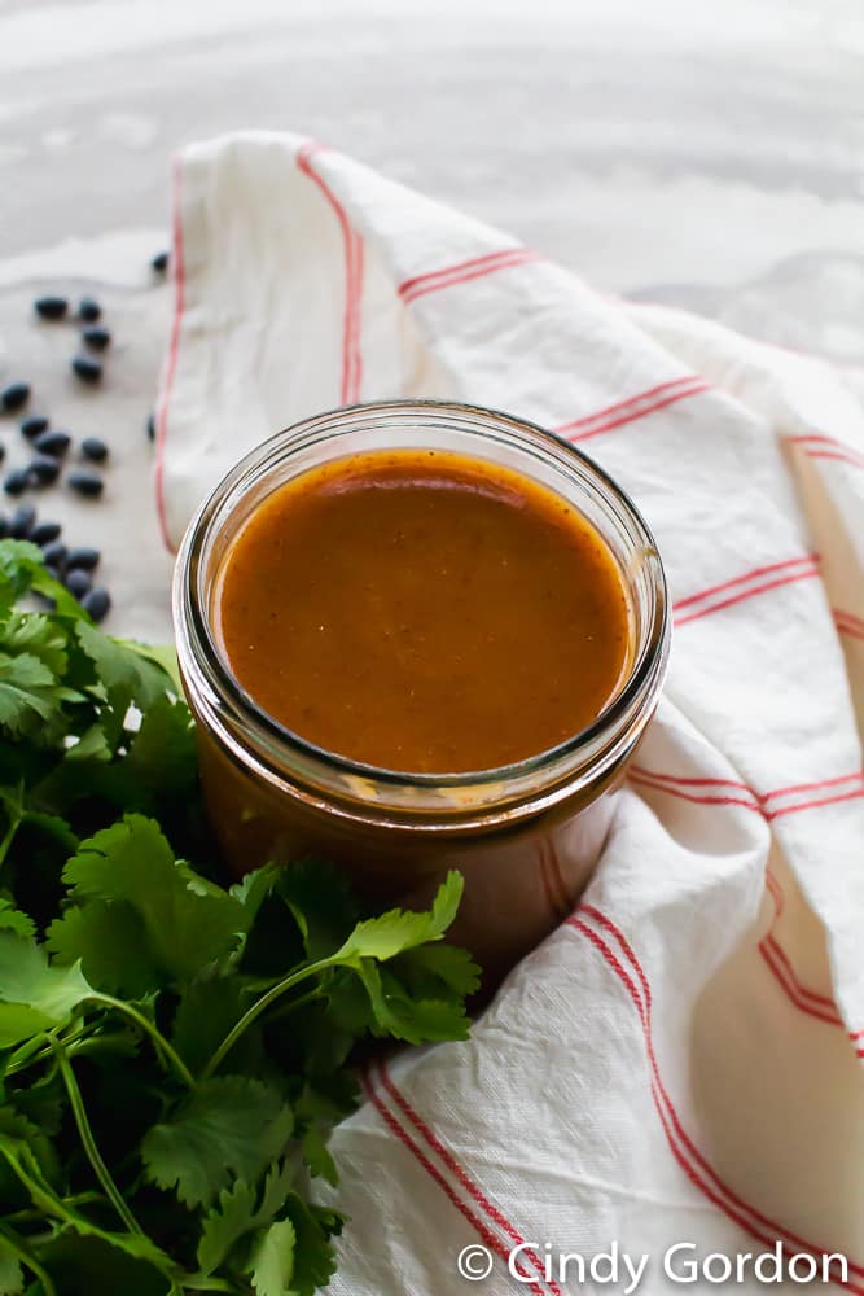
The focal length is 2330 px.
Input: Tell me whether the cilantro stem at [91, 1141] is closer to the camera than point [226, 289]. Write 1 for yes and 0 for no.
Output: 1
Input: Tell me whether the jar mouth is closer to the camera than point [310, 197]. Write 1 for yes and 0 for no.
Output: 1
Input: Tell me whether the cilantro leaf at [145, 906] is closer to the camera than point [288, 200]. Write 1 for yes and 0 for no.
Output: 1
